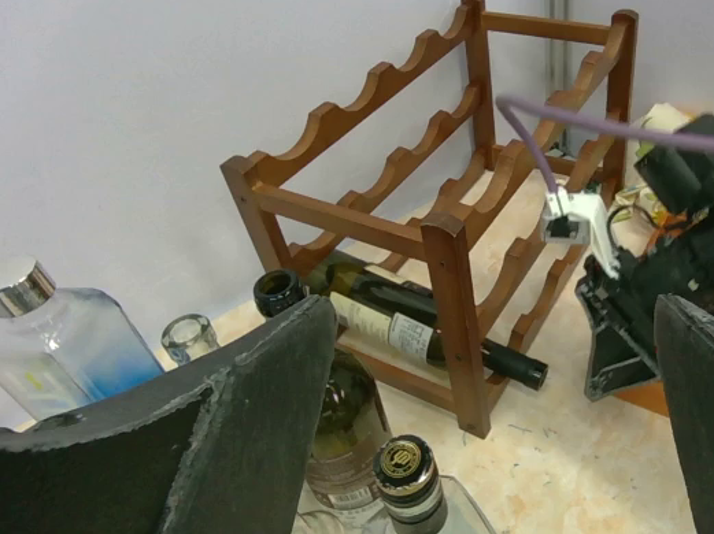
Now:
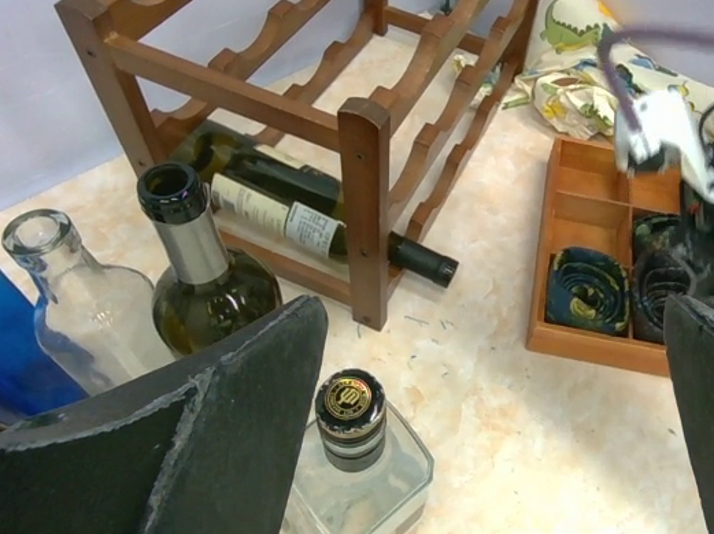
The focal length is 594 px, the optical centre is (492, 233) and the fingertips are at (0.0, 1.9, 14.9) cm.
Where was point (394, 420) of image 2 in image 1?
[456, 492]
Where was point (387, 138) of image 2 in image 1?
[465, 247]
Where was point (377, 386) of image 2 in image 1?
[428, 448]
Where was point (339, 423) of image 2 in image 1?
[391, 481]
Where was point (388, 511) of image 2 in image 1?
out of view
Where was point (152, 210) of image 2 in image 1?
[264, 307]
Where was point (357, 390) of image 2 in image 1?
[408, 453]
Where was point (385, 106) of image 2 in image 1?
[461, 218]
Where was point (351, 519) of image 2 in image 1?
out of view
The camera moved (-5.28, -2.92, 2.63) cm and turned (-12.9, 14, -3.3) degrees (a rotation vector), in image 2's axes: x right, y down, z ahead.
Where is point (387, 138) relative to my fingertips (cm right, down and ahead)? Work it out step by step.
Match in image 1: (465, 247)
Lens distortion: small
With the camera's turn undone = (465, 247) rotated by (12.9, -14, 3.3) degrees = (315, 103)
Disparity in x = 315 - 387 = -72 px
Pixels from centre = 315 - 492 = -177 px
Depth = (focal length × move right - pixels from centre × move ahead) / disparity = (594 × (-5.28) - (-177) × 2.63) / (-72) = (-3136.32 - (-465.51)) / (-72) = -2670.81 / (-72) = 37.1 cm
Right of the camera = (x - centre x) × depth / focal length = (387 - 492) × 37.1 / 594 = -6.6 cm
Down from the camera = (y - centre y) × depth / focal length = (138 - 233) × 37.1 / 594 = -5.9 cm
Offset = (right, down, depth) - fingertips = (-6.6, -5.9, 37.1) - (0.0, 1.9, 14.9) = (-6.6, -7.8, 22.2) cm
Between the fingers? no
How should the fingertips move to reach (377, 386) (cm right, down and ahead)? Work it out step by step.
Match in image 1: (428, 448)
Lens distortion: small
With the camera's turn undone = (428, 448) rotated by (12.9, -14, 3.3) degrees = (273, 305)
Disparity in x = 273 - 377 = -104 px
Pixels from centre = 273 - 492 = -219 px
Depth = (focal length × move right - pixels from centre × move ahead) / disparity = (594 × (-5.28) - (-219) × 2.63) / (-104) = (-3136.32 - (-575.97)) / (-104) = -2560.35 / (-104) = 24.6 cm
Right of the camera = (x - centre x) × depth / focal length = (377 - 492) × 24.6 / 594 = -4.8 cm
Down from the camera = (y - centre y) × depth / focal length = (386 - 233) × 24.6 / 594 = 6.3 cm
Offset = (right, down, depth) - fingertips = (-4.8, 6.3, 24.6) - (0.0, 1.9, 14.9) = (-4.8, 4.4, 9.7) cm
Between the fingers? no
